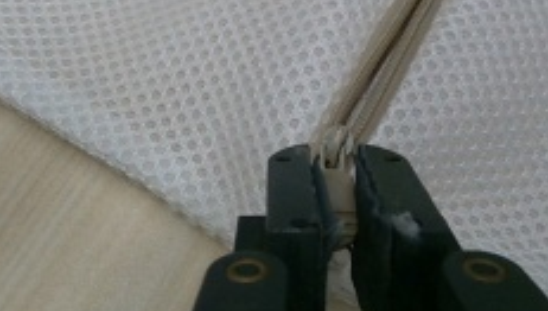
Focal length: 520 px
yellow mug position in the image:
Not in frame
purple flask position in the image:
Not found
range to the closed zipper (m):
0.142
